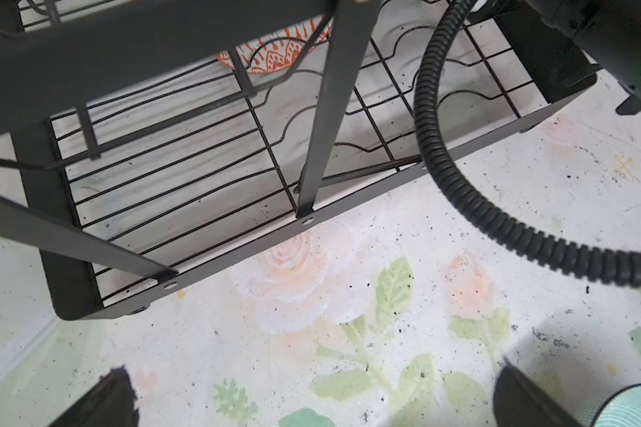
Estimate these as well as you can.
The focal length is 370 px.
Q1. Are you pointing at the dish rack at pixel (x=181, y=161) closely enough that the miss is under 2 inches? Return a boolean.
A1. False

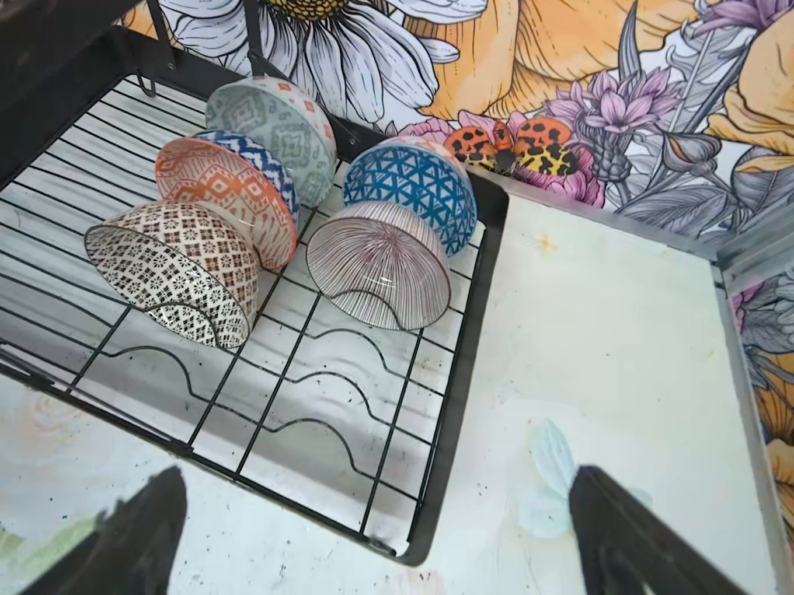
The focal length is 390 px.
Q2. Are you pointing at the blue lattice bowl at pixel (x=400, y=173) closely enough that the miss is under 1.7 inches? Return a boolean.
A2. True

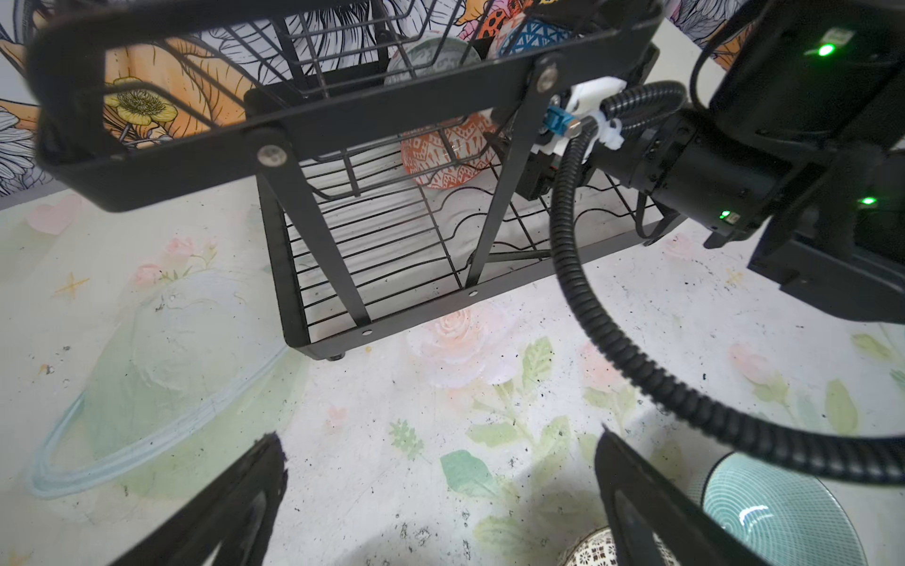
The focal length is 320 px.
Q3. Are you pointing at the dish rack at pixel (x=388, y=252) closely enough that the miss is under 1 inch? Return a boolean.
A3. False

